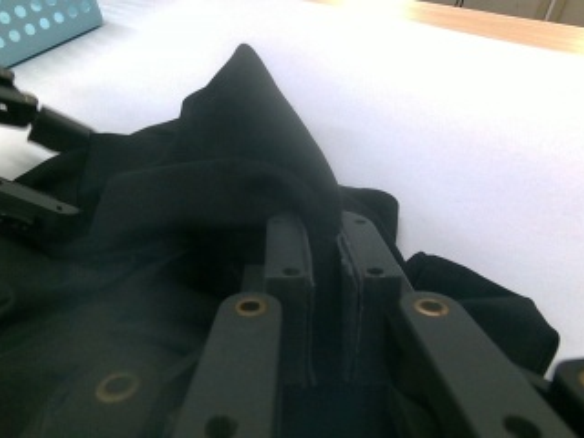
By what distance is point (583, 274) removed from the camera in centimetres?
17.8

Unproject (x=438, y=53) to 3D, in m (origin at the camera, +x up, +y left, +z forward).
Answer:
(0.131, -0.116, 0.316)

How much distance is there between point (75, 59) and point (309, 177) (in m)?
0.34

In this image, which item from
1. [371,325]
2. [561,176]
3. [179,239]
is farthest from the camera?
[561,176]

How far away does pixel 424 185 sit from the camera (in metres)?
0.22

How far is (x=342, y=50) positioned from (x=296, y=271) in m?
0.29

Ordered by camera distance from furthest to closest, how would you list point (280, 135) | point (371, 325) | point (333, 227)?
point (280, 135) > point (333, 227) > point (371, 325)

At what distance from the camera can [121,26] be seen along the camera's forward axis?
0.40 m

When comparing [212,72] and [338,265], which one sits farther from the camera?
[212,72]

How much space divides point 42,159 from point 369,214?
220mm

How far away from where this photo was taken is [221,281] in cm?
16.9

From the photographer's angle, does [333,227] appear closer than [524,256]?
Yes

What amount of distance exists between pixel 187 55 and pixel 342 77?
142 millimetres

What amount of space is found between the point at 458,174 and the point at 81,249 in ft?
0.66

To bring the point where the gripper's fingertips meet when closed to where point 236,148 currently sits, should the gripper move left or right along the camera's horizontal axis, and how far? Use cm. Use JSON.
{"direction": "left", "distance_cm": 2.6}

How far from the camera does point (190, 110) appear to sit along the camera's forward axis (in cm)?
16.0

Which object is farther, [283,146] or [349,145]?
[349,145]

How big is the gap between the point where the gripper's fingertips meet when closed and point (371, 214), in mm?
94

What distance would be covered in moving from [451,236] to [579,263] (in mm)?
55

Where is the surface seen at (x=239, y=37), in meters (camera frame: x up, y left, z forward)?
(0.166, 0.048, 0.361)

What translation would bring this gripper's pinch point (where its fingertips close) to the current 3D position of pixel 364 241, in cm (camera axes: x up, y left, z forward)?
(0.1, -1.2, -1.8)

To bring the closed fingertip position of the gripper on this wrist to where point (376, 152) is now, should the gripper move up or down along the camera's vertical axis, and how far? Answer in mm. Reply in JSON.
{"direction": "up", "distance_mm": 47}

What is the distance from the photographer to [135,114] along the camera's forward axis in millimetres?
290

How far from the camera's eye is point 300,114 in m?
0.28

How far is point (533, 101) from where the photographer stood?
0.873ft

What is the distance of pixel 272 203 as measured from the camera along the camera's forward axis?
0.13 meters

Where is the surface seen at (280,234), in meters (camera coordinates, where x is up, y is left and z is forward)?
(-0.004, 0.003, 0.100)
